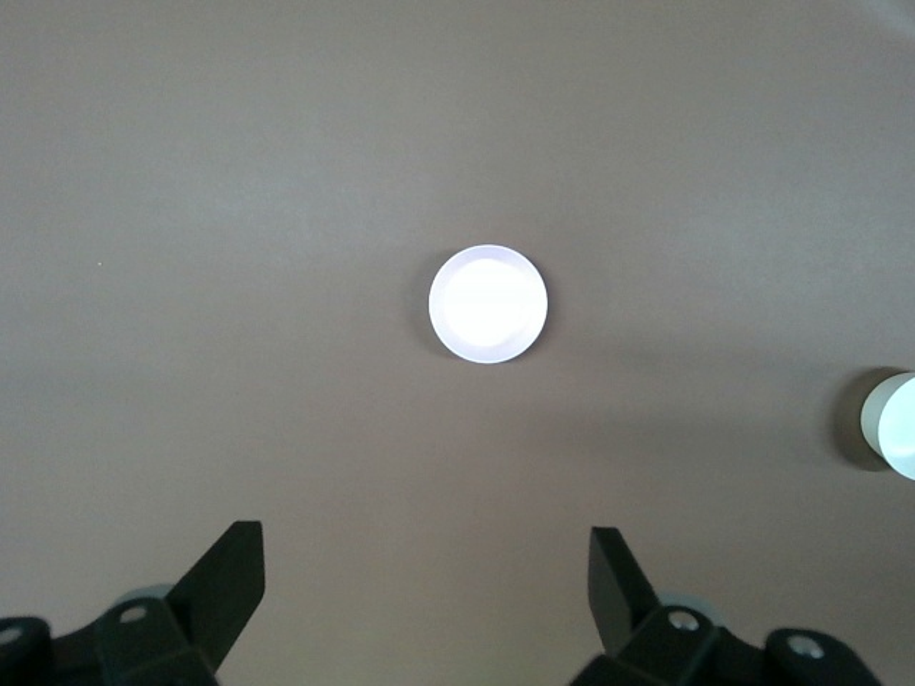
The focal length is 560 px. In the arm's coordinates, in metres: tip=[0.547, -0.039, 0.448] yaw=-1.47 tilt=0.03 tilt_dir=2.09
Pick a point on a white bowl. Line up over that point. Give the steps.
White bowl: pixel (488, 306)
Going straight down, the gripper lands at: (465, 363)
Error right in the picture ≈ 0.025 m
Error up in the picture ≈ 0.062 m
Picture right, in the arm's axes = (cos(yaw), sin(yaw)) = (cos(-1.47), sin(-1.47)) = (0.101, -0.995)
Picture up, in the arm's axes = (-sin(yaw), cos(yaw)) = (0.995, 0.101)
Move = error right × picture right + error up × picture up = 0.025 × (0.101, -0.995) + 0.062 × (0.995, 0.101) = (0.064, -0.019) m
New position = tip + move = (0.547, -0.039) + (0.064, -0.019) = (0.611, -0.058) m
Length of the move = √(0.064² + (-0.019)²) = 0.067 m
Already lined up (within 0.02 m)? 0.067 ≥ 0.02, so no
